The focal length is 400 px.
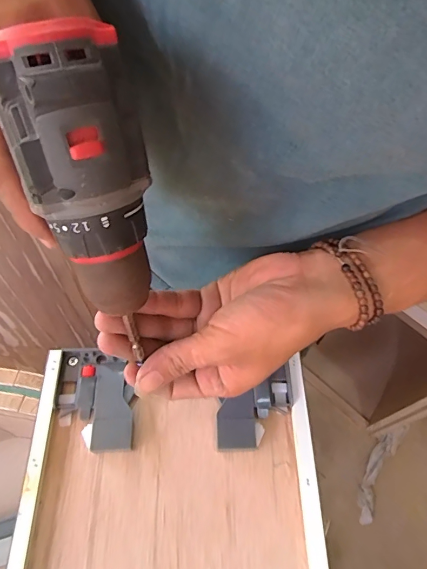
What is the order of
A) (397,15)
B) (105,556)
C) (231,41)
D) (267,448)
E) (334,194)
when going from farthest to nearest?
(267,448) > (105,556) > (334,194) > (231,41) > (397,15)

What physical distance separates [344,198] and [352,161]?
36mm

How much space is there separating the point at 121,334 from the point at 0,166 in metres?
0.109

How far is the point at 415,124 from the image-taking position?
0.532 feet

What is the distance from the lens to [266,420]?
0.304 m

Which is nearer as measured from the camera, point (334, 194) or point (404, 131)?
point (404, 131)

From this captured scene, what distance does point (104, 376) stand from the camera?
309mm

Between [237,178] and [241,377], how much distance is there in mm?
122

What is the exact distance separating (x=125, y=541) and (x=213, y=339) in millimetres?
149

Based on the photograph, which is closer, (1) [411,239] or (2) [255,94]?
(2) [255,94]

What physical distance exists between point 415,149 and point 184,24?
0.407ft

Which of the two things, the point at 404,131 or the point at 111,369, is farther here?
the point at 111,369

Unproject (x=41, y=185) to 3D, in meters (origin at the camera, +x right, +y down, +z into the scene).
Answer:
(-0.072, -0.041, 0.168)

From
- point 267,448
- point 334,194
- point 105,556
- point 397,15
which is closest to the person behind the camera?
point 397,15

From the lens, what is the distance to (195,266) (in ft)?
1.083

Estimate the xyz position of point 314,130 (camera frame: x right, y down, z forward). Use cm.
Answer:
(4.8, -7.4, 19.2)

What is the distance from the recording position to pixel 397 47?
0.144 metres

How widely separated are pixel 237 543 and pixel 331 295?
0.571 ft

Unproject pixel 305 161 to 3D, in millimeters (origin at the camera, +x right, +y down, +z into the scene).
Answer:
(47, -63, 207)

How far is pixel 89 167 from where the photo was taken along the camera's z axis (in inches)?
6.54

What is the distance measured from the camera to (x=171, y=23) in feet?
0.659

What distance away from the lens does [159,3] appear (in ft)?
0.650

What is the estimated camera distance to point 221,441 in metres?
0.285
